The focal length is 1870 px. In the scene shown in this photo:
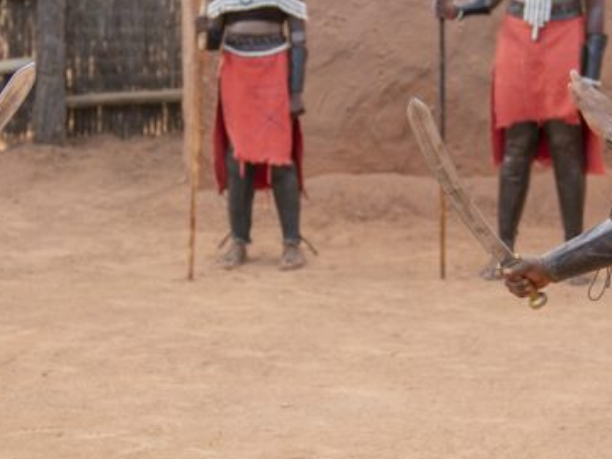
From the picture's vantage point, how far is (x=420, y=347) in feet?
24.5

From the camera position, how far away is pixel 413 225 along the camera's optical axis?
10.6 metres

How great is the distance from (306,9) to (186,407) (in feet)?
13.4

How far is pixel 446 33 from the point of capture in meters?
10.9

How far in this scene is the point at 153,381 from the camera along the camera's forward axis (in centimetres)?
685

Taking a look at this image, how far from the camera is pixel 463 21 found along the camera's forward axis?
10.9 meters

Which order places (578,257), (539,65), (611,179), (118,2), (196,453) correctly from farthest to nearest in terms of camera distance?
1. (118,2)
2. (611,179)
3. (539,65)
4. (196,453)
5. (578,257)

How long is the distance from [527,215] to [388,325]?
3103 millimetres

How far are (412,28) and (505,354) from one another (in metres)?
3.92

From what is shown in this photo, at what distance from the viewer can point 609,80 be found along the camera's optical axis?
10.8 meters

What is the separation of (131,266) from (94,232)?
110 centimetres

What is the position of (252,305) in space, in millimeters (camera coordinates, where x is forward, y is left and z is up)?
(8377, 239, -338)

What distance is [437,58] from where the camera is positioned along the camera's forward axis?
35.8 ft

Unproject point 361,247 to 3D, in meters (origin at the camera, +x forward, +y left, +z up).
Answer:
(10.04, -0.30, -0.10)

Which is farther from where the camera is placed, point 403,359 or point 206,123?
point 206,123

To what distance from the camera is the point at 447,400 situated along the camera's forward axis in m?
6.60

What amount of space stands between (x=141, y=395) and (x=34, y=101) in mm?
6939

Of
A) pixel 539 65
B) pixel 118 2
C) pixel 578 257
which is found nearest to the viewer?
pixel 578 257

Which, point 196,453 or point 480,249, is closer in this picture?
point 196,453

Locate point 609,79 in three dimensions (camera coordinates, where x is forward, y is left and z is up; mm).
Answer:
(10773, -1749, 867)

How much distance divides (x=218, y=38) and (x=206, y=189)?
7.21ft

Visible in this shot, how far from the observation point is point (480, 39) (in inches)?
427

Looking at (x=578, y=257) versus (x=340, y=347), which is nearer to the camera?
(x=578, y=257)
